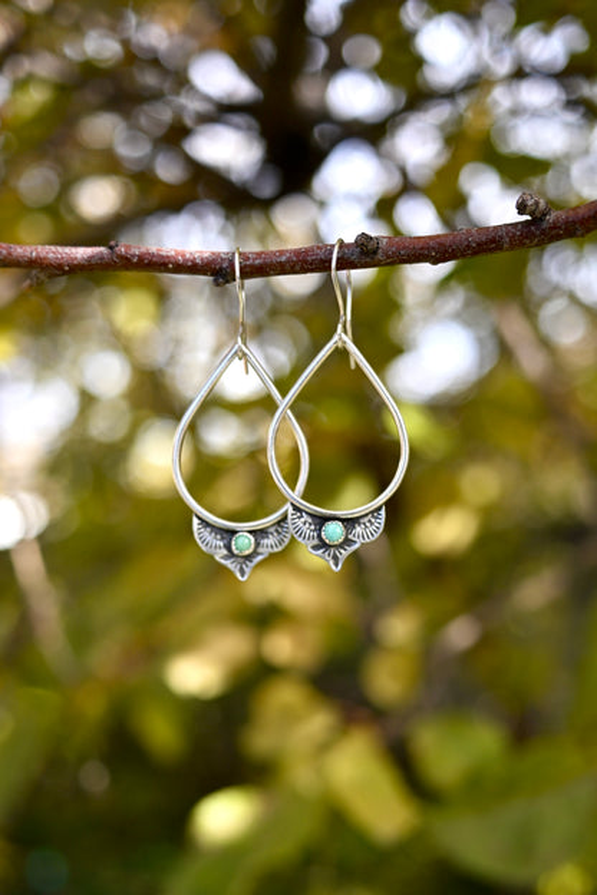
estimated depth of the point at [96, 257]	21.0 cm.
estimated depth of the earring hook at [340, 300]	22.8 cm.
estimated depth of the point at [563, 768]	32.3 cm.
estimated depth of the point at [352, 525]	22.4 cm.
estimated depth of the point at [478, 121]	32.9 cm.
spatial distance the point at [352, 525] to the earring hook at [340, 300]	3.5 cm.
